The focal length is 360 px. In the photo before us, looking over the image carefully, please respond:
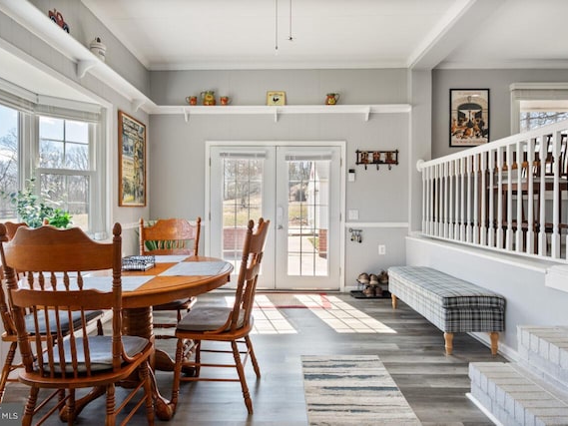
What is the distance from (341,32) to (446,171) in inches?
71.2

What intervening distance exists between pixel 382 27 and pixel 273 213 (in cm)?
239

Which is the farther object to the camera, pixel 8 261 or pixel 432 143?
pixel 432 143

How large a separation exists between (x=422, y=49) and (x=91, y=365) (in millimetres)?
4276

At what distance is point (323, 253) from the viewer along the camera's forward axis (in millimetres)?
4687

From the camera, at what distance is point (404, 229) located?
466 cm

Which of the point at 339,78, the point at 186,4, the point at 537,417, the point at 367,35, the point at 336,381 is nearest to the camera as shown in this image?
the point at 537,417

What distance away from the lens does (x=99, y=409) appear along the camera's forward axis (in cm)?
197

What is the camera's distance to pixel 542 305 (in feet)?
7.73

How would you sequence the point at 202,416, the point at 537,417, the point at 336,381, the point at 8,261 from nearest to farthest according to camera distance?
the point at 8,261 < the point at 537,417 < the point at 202,416 < the point at 336,381

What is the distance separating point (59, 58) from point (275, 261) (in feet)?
10.2

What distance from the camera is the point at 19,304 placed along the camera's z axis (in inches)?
52.9

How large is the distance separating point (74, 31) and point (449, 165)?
3.62 meters

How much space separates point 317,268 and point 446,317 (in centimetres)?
214

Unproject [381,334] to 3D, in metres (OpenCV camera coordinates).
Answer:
(0.84, 1.05, 3.16)

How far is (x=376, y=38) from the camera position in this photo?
4003 mm

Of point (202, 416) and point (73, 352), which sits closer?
point (73, 352)

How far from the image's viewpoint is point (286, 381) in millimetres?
2312

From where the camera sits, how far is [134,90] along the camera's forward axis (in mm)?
3768

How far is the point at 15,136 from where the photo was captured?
9.13 feet

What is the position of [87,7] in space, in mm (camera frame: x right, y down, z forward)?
(-1741, -1819, 3162)

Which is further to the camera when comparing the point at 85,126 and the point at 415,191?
the point at 415,191

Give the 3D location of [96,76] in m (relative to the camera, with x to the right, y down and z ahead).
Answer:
(-1.72, -1.25, 3.28)
